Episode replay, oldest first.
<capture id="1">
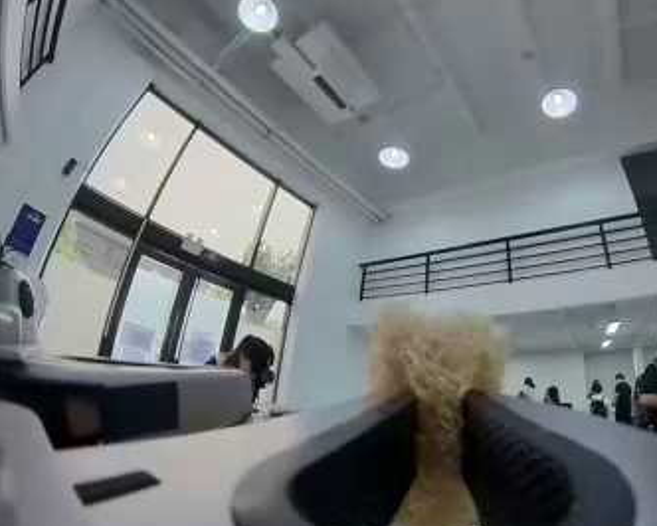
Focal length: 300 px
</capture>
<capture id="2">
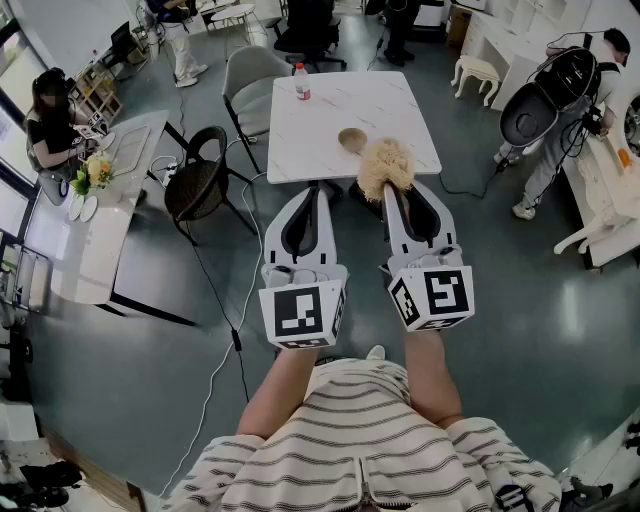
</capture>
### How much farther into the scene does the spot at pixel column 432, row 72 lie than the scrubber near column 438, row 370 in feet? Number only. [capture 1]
12.0

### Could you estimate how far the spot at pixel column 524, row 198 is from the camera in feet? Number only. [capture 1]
13.3

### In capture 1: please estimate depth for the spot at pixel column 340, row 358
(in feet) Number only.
17.1

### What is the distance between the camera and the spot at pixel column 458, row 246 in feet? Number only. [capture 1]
15.4

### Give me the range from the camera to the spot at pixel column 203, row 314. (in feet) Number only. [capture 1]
14.2

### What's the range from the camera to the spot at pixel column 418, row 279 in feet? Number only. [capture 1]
16.4

